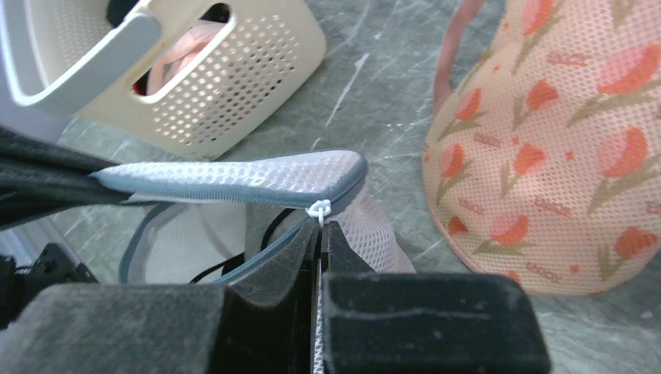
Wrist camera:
Camera distance of the surface at (x=443, y=89)?
(A) 33.8 centimeters (B) 23.0 centimeters (C) 15.7 centimeters (D) 49.5 centimeters
A
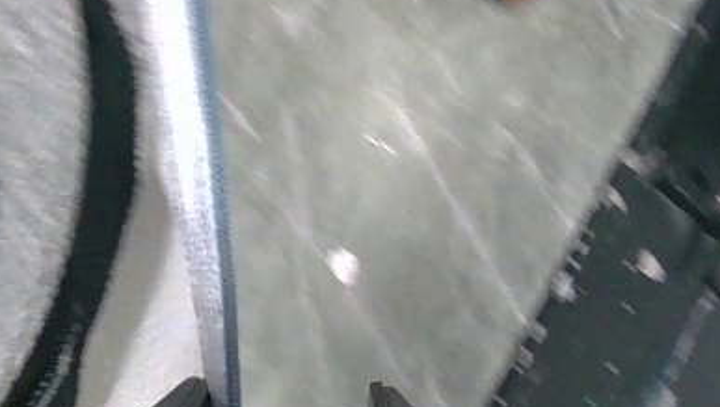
Camera distance of the surface at (x=501, y=355)?
(A) 20.4 centimeters (B) 28.9 centimeters (C) 14.4 centimeters
B
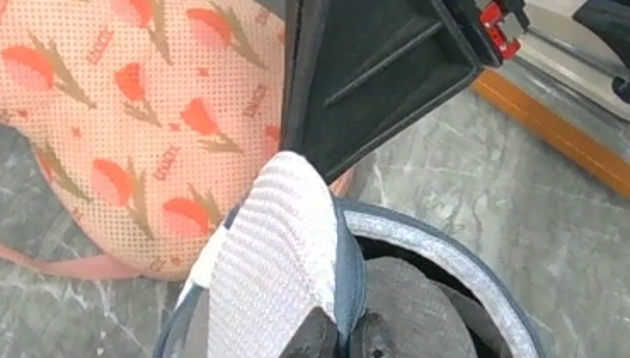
Camera distance of the surface at (x=205, y=150)?
(A) 79.1 centimeters (B) 45.2 centimeters
B
